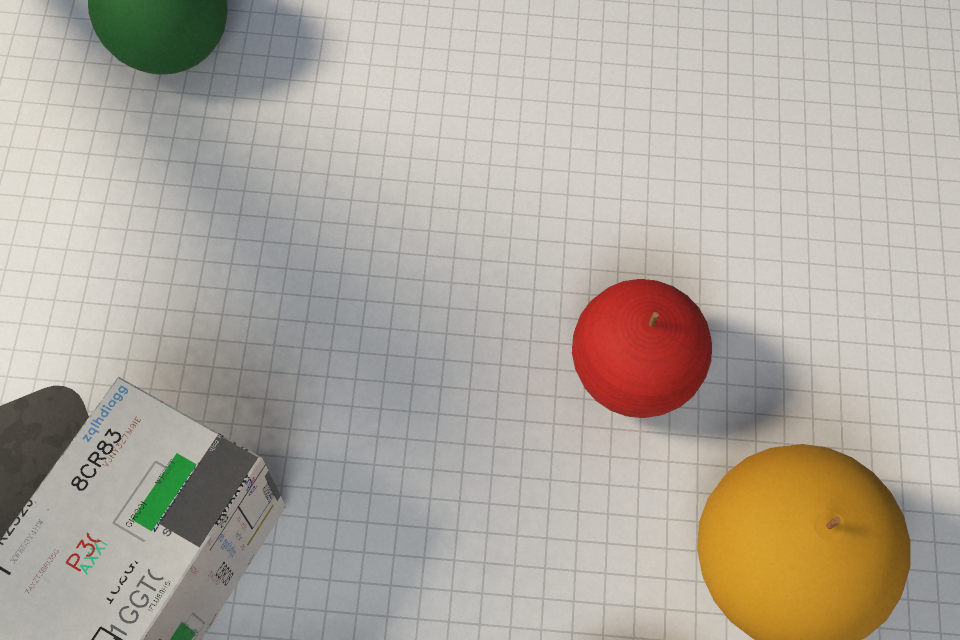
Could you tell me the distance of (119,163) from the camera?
0.603m

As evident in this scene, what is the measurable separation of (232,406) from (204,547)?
11.3 centimetres

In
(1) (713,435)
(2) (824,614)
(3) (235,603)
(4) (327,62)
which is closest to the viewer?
(2) (824,614)

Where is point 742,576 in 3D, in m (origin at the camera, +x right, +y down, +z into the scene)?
(0.102, 0.099, 0.471)

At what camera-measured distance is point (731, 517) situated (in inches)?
18.83

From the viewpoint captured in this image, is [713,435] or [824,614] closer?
[824,614]

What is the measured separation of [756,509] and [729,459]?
0.082 metres

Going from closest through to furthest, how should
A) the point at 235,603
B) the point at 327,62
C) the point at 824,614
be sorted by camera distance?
the point at 824,614
the point at 235,603
the point at 327,62

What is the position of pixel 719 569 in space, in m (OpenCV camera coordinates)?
(0.095, 0.099, 0.480)

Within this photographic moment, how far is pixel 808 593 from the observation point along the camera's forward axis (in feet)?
1.508

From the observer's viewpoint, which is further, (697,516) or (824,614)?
(697,516)

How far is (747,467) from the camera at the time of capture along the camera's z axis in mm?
492

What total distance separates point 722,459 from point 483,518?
112 millimetres

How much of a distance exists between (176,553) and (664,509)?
216mm

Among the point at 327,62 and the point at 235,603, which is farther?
the point at 327,62

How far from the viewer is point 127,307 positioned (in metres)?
0.573

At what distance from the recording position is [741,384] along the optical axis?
0.567 m

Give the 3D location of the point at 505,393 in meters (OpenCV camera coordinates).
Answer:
(0.012, 0.034, 0.562)

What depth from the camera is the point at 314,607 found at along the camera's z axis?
52.2 centimetres

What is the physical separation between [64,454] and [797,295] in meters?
0.340

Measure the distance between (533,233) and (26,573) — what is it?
0.913 ft

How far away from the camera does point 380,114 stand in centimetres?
61.8

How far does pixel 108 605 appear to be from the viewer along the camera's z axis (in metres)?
0.442
